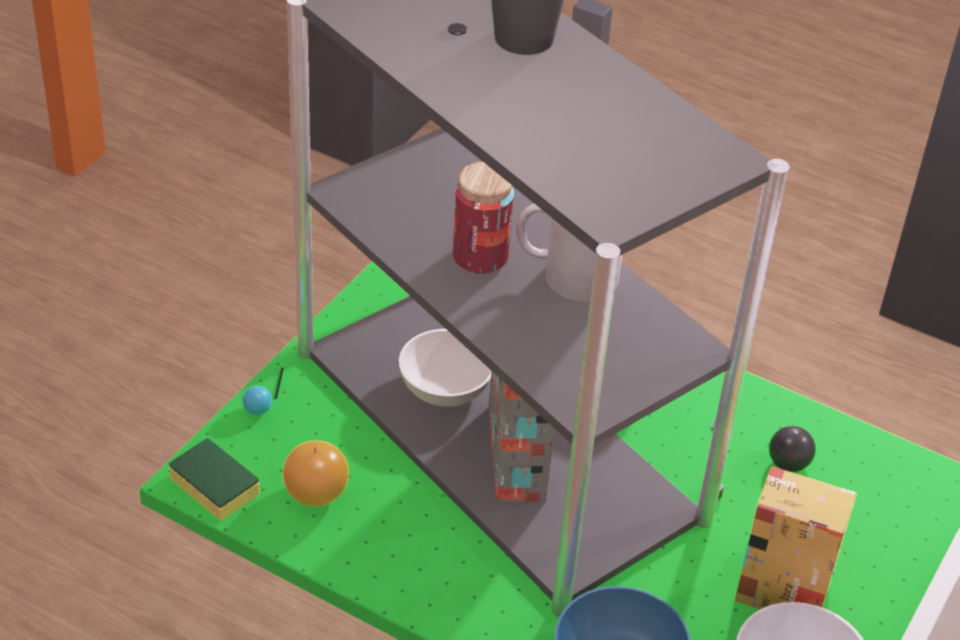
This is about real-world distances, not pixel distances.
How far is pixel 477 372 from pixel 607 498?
24.5 cm

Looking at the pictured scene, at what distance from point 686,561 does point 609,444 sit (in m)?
0.186

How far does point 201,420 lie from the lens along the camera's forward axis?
3.053 m

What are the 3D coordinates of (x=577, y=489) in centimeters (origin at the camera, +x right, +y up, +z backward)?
(10.0, -17.5, -178.7)

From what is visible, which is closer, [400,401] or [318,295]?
[400,401]

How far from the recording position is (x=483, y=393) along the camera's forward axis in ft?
7.097

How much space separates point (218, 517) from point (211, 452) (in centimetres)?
8.5

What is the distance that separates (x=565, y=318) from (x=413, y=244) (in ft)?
0.670

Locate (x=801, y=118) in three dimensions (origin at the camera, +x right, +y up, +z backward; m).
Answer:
(0.707, 0.443, -3.813)

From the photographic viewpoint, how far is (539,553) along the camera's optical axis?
1.979m

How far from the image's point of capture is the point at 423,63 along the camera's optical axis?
1786 mm

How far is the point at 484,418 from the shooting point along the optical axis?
83.91 inches

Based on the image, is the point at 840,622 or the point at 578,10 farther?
the point at 578,10

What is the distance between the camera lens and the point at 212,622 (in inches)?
107.61

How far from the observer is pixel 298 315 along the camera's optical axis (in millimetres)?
2164

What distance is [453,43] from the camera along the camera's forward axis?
181.5 centimetres

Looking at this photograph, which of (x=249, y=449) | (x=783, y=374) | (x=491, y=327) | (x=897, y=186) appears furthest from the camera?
(x=897, y=186)
